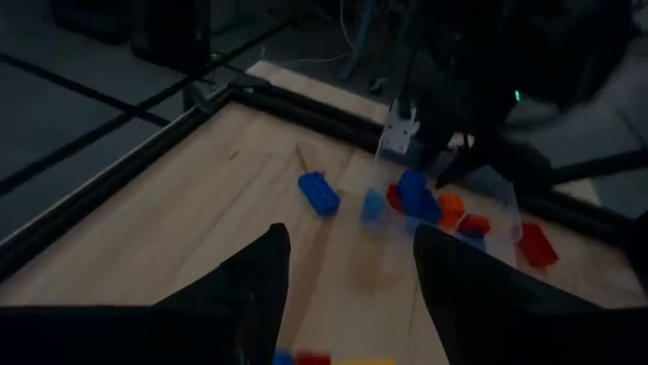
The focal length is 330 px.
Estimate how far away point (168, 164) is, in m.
0.461
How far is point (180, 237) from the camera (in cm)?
38.2
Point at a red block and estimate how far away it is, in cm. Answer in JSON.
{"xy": [537, 247], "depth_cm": 47.2}
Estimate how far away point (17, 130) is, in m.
1.556
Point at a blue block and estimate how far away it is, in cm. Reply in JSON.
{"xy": [320, 194], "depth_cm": 45.7}
